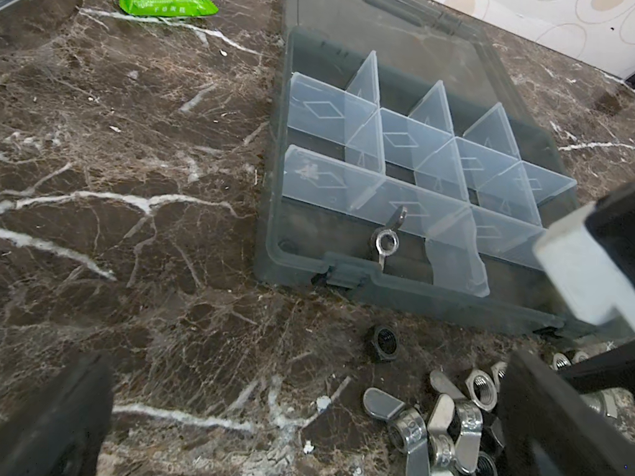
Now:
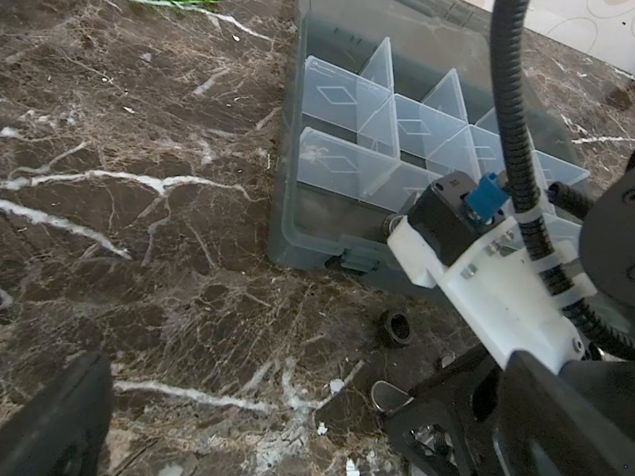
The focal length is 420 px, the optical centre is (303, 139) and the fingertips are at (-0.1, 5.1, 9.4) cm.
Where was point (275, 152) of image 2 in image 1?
[262, 167]
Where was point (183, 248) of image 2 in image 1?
[169, 267]
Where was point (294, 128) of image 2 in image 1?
[280, 144]
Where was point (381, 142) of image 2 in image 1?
[368, 155]
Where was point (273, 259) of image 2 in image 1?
[259, 276]
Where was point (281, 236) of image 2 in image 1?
[265, 255]
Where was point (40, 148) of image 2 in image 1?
[25, 170]
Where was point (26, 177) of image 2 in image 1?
[11, 200]
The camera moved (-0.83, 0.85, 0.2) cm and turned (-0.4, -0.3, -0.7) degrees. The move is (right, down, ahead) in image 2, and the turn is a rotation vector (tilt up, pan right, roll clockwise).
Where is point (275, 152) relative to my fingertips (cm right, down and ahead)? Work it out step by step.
Match in image 1: (262, 167)
Lens distortion: small, but non-square pixels can throw off triangulation
Depth ≈ 32.4 cm
Right of the camera = (x - centre x) × depth / focal length = (275 - 303) × 32.4 / 420 = -2.2 cm
Down from the camera = (y - centre y) × depth / focal length = (152 - 139) × 32.4 / 420 = 1.0 cm
From the fingertips = (right, down, depth) - fingertips = (-2.2, 1.0, 32.4) - (-0.1, 5.1, 9.4) = (-2.1, -4.1, 23.0) cm
Between the fingers? no
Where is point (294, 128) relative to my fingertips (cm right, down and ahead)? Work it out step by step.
Match in image 1: (280, 144)
Lens distortion: small, but non-square pixels can throw off triangulation
Depth ≈ 27.8 cm
Right of the camera = (x - centre x) × depth / focal length = (294 - 303) × 27.8 / 420 = -0.6 cm
Down from the camera = (y - centre y) × depth / focal length = (128 - 139) × 27.8 / 420 = -0.7 cm
From the fingertips = (right, down, depth) - fingertips = (-0.6, -0.7, 27.8) - (-0.1, 5.1, 9.4) = (-0.5, -5.8, 18.4) cm
Between the fingers? no
